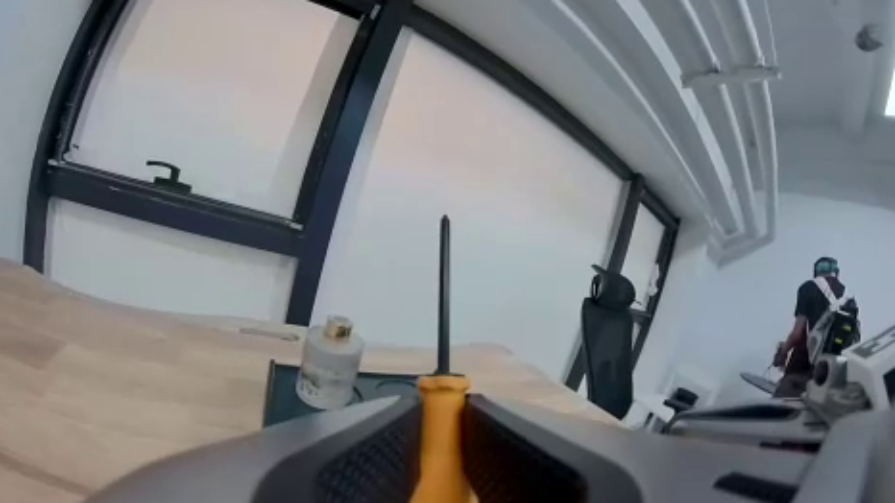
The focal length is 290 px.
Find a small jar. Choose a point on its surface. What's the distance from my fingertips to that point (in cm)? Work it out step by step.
Where the fingertips would meet: at (452, 392), depth ~ 11.0 cm
Small jar: at (333, 350), depth ~ 27.7 cm
Forward = object depth - fingertip depth = 27.7 - 11.0 = 16.7 cm
Right of the fingertips ~ -10.8 cm
Down from the fingertips ~ 3.9 cm
Total distance = sqrt(forward**2 + right**2 + down**2) = sqrt(16.7**2 + (-10.8)**2 + 3.9**2) = 20.3 cm
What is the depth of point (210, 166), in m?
0.683
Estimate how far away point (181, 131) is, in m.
0.620
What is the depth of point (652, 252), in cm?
196.6
